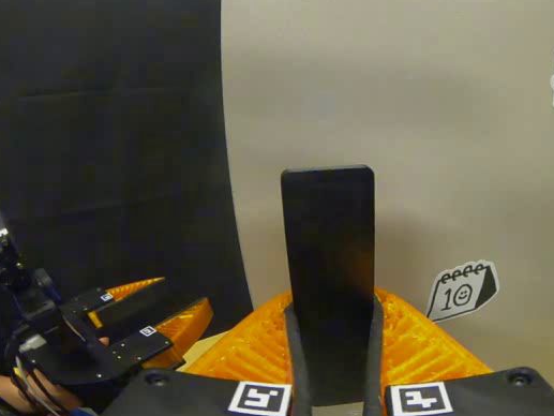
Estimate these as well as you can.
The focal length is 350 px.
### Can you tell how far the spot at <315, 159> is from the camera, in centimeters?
It's roughly 13.1 cm from the lens.

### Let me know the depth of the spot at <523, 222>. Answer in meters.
Somewhere near 0.140 m.

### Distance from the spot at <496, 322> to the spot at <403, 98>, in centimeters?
Straight line: 15.4 cm.

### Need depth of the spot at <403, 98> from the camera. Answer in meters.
Roughly 0.122 m.

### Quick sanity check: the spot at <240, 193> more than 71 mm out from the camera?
yes

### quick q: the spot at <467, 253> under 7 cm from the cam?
no

